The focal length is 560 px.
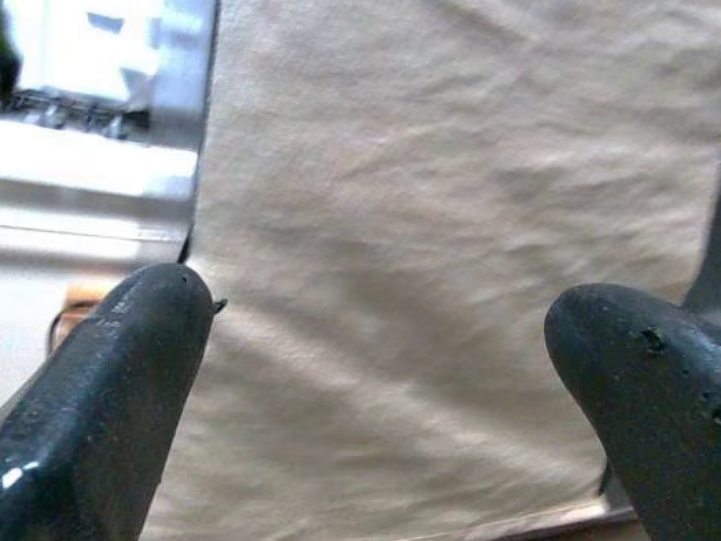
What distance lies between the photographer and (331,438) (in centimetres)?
28.4

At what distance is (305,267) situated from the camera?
24.7 cm

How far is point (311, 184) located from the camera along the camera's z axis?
0.23 meters

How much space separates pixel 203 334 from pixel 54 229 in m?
0.63

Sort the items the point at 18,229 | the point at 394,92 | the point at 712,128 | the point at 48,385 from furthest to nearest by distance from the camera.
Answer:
1. the point at 18,229
2. the point at 712,128
3. the point at 394,92
4. the point at 48,385

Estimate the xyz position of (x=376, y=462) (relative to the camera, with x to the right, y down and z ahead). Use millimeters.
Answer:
(8, 102, 301)

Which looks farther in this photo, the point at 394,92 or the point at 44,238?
the point at 44,238

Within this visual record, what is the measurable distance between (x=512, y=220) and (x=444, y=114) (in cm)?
6.7

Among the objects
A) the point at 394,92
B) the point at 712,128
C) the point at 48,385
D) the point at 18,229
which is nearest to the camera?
the point at 48,385

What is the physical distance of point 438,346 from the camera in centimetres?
29.0

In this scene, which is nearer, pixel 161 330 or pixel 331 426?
pixel 161 330

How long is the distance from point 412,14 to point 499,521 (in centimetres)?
30.2

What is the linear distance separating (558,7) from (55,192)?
0.59 m

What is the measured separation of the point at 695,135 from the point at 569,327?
28.0 centimetres

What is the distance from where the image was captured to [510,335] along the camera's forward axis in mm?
306

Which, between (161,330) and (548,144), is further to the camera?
(548,144)

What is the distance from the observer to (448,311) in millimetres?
283

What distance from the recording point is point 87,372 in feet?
0.20

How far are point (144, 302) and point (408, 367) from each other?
0.22 metres

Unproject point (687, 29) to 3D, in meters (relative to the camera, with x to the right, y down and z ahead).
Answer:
(0.169, -0.125, 0.288)

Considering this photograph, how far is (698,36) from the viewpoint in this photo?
29.3cm

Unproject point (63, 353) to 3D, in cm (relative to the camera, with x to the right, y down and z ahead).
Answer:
(-3.6, 1.0, 6.5)

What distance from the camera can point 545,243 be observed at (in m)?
0.29
